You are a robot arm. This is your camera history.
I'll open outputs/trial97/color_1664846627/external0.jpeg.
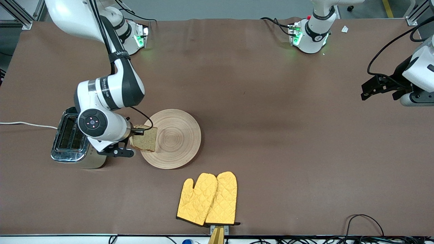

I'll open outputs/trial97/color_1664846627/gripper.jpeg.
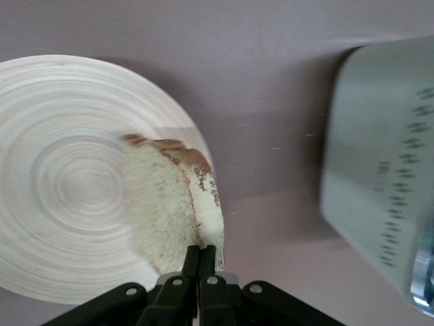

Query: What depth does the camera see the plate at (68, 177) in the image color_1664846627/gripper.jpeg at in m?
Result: About 0.300 metres.
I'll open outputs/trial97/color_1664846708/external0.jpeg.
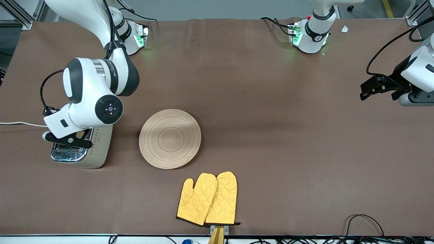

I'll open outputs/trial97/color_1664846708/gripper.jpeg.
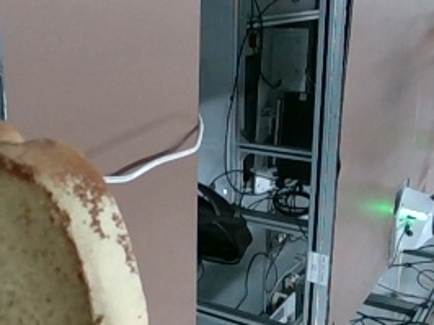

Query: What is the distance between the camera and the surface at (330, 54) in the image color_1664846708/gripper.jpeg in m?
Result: About 1.441 metres.
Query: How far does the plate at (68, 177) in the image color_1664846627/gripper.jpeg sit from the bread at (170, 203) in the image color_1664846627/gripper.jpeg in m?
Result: About 0.202 metres.
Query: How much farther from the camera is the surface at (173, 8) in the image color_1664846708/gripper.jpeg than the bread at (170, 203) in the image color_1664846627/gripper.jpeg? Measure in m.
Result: 0.645 metres.
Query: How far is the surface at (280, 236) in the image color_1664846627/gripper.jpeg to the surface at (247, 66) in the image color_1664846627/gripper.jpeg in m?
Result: About 0.251 metres.
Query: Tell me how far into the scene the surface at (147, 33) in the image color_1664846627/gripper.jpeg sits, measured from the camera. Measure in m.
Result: About 0.283 metres.
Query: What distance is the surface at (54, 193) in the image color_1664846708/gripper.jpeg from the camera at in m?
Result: About 0.145 metres.
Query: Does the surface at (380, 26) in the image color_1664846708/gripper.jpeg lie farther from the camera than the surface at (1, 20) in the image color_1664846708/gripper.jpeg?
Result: Yes.
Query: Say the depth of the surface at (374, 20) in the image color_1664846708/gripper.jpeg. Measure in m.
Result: About 1.592 metres.
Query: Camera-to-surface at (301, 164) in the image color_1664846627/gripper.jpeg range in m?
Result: About 0.365 metres.
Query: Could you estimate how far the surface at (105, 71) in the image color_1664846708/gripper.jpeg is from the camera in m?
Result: About 0.702 metres.
